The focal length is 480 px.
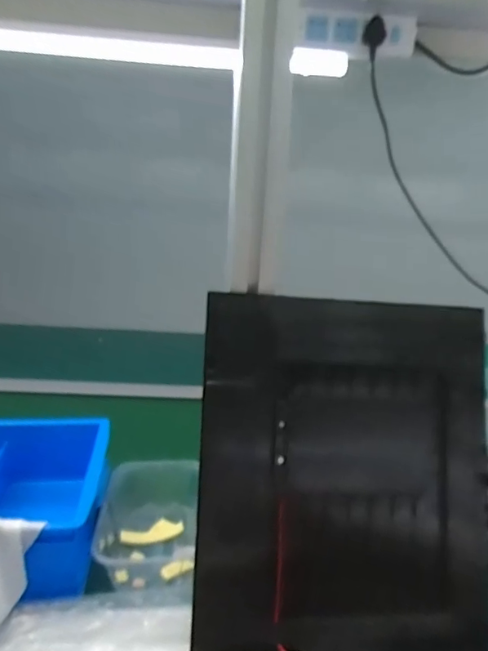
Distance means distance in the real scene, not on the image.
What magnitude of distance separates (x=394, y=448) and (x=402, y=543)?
7.8cm

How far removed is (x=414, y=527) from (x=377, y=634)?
8.9 cm

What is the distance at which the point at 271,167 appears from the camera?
0.385 m

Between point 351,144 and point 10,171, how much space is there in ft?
1.870

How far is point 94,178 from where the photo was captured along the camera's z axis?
915mm

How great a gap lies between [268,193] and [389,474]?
257 millimetres

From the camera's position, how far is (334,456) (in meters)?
0.406

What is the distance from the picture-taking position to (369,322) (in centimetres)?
41.3

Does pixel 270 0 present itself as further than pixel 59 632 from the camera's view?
No

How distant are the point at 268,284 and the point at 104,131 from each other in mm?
647

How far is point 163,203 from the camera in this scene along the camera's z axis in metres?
1.149

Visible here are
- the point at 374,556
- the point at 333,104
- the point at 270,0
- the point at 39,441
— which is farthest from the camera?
the point at 333,104

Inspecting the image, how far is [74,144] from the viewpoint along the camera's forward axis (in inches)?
32.54

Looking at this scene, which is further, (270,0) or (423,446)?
(423,446)

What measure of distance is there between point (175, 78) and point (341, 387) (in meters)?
0.806

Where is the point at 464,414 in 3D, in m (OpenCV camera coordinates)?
(0.193, 0.078, 0.420)

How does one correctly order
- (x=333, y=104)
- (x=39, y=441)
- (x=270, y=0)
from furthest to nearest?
(x=333, y=104) > (x=39, y=441) > (x=270, y=0)

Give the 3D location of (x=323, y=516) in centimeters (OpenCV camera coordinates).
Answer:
(6.6, 15.8, 39.9)

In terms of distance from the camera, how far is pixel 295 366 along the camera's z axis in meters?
0.405

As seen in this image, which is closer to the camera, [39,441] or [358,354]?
[358,354]

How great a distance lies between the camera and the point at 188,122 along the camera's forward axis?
3.288 feet

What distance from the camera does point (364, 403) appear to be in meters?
0.413

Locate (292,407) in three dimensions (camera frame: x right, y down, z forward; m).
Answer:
(0.040, 0.068, 0.401)
